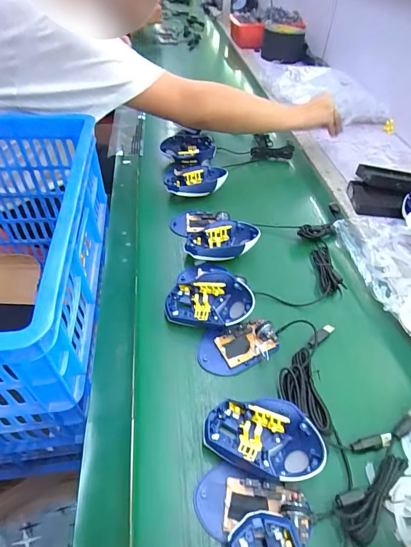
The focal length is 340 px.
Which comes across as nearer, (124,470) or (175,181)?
(124,470)

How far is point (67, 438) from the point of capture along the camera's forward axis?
19.17 inches

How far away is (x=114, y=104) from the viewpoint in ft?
2.036

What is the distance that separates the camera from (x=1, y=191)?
672mm

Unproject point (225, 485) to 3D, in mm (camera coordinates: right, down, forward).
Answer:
(20, 211, 337)

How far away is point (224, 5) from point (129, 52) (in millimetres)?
1514

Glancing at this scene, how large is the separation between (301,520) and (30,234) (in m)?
0.715

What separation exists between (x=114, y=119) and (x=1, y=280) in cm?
54.9

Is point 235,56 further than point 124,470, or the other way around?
point 235,56

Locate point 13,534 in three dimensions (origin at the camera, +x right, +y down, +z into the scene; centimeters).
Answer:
(-21.6, 29.4, 38.4)

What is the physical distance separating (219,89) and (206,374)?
0.493 meters

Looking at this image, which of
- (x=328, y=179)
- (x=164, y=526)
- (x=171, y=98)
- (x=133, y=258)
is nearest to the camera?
(x=164, y=526)

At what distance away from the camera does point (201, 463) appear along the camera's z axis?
1.171 feet

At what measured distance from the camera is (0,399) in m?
0.396

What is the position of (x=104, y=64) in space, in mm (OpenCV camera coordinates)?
(-175, -364, 598)

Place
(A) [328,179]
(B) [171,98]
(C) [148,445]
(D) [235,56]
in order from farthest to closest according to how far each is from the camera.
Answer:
(D) [235,56]
(A) [328,179]
(B) [171,98]
(C) [148,445]

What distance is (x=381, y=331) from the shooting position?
19.49 inches

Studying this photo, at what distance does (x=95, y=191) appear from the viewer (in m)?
0.601

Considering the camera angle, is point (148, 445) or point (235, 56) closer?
point (148, 445)

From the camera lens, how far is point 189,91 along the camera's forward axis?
608 mm

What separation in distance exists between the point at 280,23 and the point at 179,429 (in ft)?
4.854

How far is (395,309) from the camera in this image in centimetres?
47.5

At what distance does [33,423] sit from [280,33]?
1.466 meters
